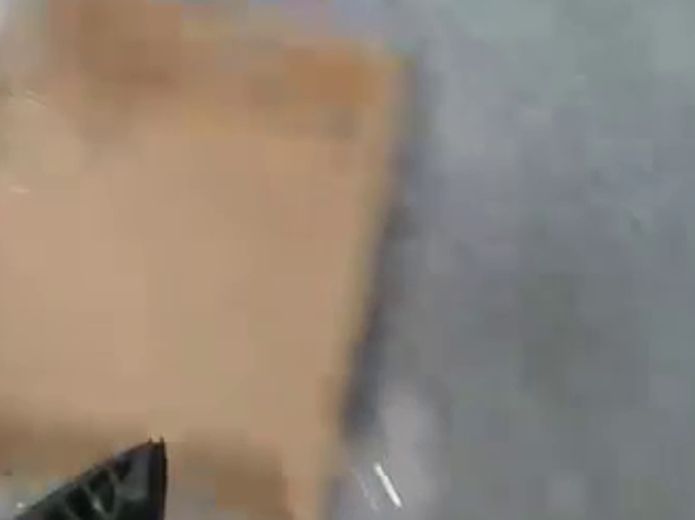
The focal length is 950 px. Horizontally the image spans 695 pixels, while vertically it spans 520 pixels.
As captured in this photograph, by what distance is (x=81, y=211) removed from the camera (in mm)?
341

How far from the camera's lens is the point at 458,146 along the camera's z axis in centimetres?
37.7

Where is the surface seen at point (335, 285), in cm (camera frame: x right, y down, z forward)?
(-0.4, 0.9, 33.5)

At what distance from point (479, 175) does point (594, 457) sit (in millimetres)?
115

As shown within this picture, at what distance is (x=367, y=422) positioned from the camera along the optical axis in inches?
12.54

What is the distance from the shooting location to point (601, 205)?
37.0 cm

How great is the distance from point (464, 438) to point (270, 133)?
0.429 ft

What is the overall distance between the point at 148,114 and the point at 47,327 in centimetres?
8.9

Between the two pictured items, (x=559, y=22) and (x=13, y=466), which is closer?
(x=13, y=466)

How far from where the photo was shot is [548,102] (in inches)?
15.35

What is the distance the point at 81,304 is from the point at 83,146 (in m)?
0.06

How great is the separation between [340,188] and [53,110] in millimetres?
111

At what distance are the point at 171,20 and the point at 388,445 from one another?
181 mm

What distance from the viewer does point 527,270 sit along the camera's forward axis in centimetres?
35.4

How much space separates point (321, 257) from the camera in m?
0.34

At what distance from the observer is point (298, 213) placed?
34.5 cm

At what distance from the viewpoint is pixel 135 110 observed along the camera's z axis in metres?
0.35

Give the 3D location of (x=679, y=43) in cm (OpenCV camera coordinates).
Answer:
(13.4, -8.8, 40.6)

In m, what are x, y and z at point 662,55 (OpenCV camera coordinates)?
(0.126, -0.082, 0.403)
